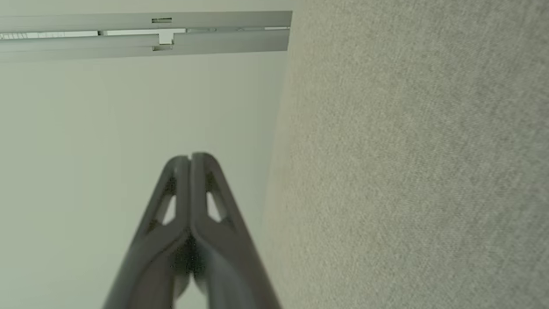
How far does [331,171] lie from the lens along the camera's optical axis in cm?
33.0

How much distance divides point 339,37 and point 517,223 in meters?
0.168

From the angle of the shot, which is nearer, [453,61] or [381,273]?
[453,61]

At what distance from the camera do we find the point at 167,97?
0.752 meters

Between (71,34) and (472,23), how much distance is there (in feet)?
2.046

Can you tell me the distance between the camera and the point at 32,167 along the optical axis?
755mm

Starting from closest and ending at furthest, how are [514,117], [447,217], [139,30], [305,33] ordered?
[514,117] < [447,217] < [305,33] < [139,30]

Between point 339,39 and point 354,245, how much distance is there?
135 mm

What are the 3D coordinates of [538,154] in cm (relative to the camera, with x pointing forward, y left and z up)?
(16.8, -8.8, 0.1)

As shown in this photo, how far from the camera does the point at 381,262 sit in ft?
0.881

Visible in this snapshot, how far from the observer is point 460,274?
0.209 metres

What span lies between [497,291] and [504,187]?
0.137ft

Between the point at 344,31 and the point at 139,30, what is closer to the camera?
the point at 344,31

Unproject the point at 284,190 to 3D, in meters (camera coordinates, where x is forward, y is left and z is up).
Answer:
(0.452, -0.009, -0.037)

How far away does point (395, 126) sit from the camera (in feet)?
0.808

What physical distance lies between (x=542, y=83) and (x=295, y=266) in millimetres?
300

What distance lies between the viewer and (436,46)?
211 mm

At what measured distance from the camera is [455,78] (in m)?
0.201

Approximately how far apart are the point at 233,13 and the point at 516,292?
2.026 ft

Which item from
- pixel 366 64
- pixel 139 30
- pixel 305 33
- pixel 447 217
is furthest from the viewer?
pixel 139 30

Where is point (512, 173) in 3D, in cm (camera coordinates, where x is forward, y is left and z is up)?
(17.9, -8.5, -0.6)

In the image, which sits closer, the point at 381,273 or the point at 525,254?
the point at 525,254

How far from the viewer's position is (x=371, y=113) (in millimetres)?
269
